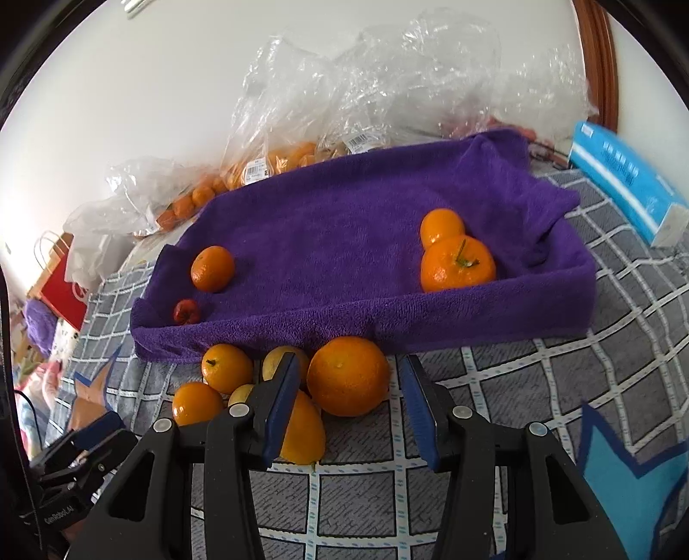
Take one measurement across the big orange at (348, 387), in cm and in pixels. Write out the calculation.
True span ≈ 3.9 cm
Opposite edges: (348, 336), (348, 417)
Span in the image = 417 - 336 = 81 px
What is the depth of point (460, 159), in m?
0.232
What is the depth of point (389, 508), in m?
0.088
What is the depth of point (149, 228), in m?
0.342
